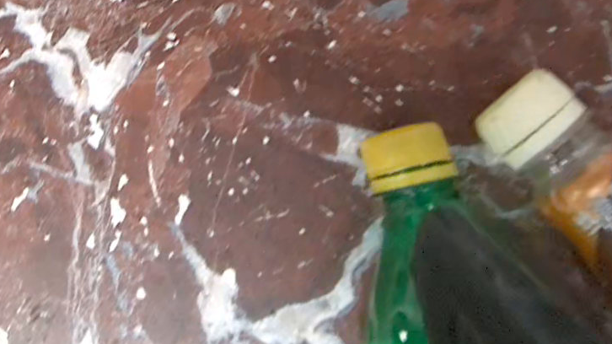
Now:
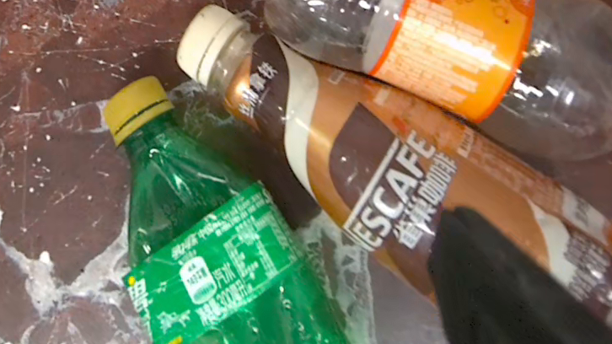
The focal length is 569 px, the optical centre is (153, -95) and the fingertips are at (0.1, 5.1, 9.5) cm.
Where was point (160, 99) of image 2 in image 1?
[442, 159]
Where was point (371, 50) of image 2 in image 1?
out of view
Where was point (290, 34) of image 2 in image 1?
out of view
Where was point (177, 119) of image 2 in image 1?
[458, 192]
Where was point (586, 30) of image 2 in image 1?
out of view
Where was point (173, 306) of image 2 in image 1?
out of view
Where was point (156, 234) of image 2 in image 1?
[414, 322]
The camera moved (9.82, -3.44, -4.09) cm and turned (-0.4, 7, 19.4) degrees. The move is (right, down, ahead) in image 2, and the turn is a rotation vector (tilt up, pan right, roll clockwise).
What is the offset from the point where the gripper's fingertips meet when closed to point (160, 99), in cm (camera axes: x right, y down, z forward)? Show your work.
In image 1: (442, 159)
Lens distortion: small
Corrected for the turn = (442, 159) rotated by (0.4, -7, -19.4) degrees = (421, 47)
Shift in x = 421 - 160 = 261 px
Pixels from centre = 421 - 153 = 268 px
Depth = (focal length * move right - pixels from centre * move ahead) / shift = (569 * 9.82 - 268 * (-4.09)) / 261 = (5587.58 - (-1096.12)) / 261 = 6683.7 / 261 = 25.6 cm
Right of the camera ≈ 0.3 cm
Down from the camera ≈ 8.1 cm
Offset = (right, down, depth) - fingertips = (0.3, 8.1, 25.6) - (0.1, 5.1, 9.5) = (0.2, 3.0, 16.1) cm
Between the fingers? no
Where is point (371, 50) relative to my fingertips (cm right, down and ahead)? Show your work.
In image 1: out of view, so can't triangulate
Depth ≈ 21.7 cm
Right of the camera ≈ 8.3 cm
Down from the camera ≈ 5.2 cm
Offset = (right, down, depth) - fingertips = (8.3, 5.2, 21.7) - (0.1, 5.1, 9.5) = (8.2, 0.1, 12.2) cm
Between the fingers? no
